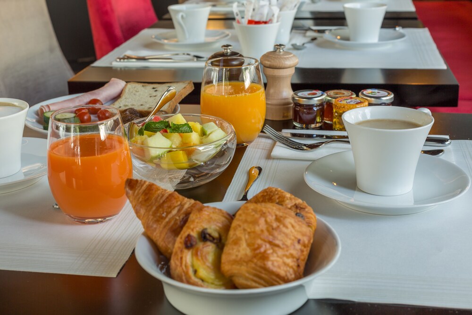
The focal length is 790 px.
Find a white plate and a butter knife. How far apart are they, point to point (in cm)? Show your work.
White plate: pixel (38, 121), depth ≈ 105.6 cm
Butter knife: pixel (317, 136), depth ≈ 97.9 cm
Offset in the image plane ≈ 36.6 cm
Depth offset = 105.6 − 97.9 = 7.7 cm
Straight-line distance = √(offset in the image plane² + depth offset²) = √(36.6² + 7.7²) = 37.4 cm
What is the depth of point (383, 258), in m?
0.715
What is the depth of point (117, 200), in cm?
78.2
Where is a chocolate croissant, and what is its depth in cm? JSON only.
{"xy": [265, 246], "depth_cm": 63.2}
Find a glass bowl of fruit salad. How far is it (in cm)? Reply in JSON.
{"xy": [181, 149], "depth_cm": 82.8}
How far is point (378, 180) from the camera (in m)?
0.794
